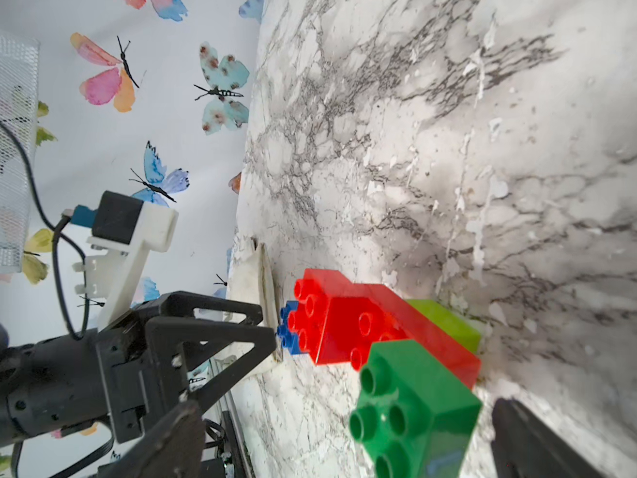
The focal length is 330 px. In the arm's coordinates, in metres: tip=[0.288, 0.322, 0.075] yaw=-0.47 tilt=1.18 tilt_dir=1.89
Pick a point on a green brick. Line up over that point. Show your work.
Green brick: at (413, 419)
Spot straight below the gripper: (370, 418)
Error right in the picture ~ 0.019 m
Error up in the picture ~ 0.004 m
Picture right, in the arm's axes = (cos(yaw), sin(yaw)) = (cos(-0.47), sin(-0.47)) = (0.892, -0.453)
Picture up, in the arm's axes = (-sin(yaw), cos(yaw)) = (0.453, 0.892)
Move = error right * picture right + error up * picture up = 0.019 * (0.892, -0.453) + 0.004 * (0.453, 0.892) = (0.019, -0.005) m
Goal = tip + move = (0.288, 0.322) + (0.019, -0.005) = (0.307, 0.317) m
Distance to move = sqrt(0.019**2 + (-0.005)**2) = 0.01965 m
Lined up already (within 0.02 m)? 0.01965 < 0.02, so yes
